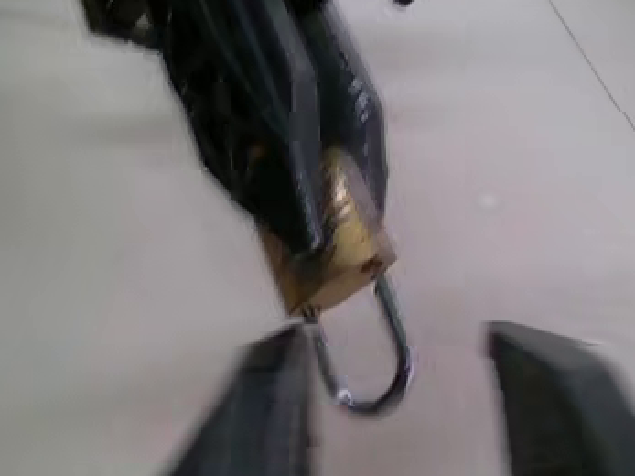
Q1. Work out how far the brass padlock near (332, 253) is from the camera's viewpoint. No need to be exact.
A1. 119 millimeters from the camera.

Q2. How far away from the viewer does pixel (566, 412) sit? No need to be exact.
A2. It's roughly 71 millimeters from the lens.

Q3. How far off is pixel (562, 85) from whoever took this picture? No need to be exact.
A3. 347 millimeters.

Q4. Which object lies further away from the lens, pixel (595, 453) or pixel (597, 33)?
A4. Probably pixel (597, 33).

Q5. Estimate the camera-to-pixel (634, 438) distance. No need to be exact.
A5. Maybe 66 millimeters.

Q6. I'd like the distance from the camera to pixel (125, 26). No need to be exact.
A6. It's roughly 164 millimeters from the lens.

